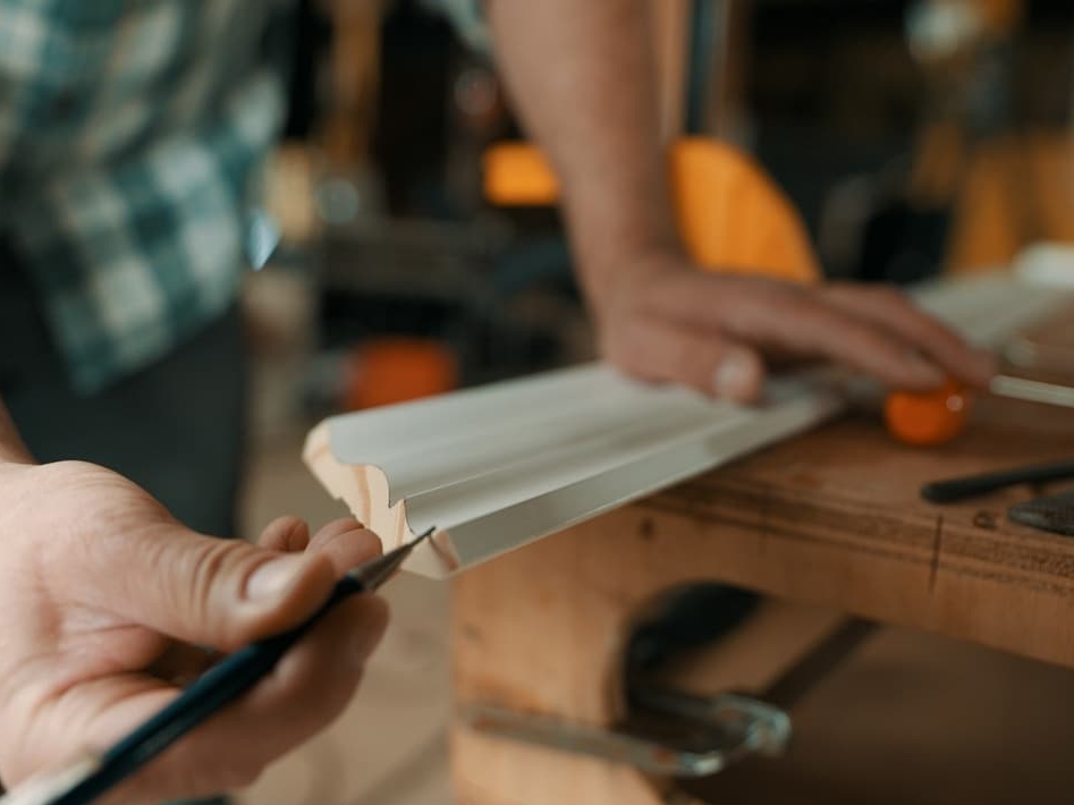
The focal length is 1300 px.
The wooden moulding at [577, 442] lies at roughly 564 mm from the camera.
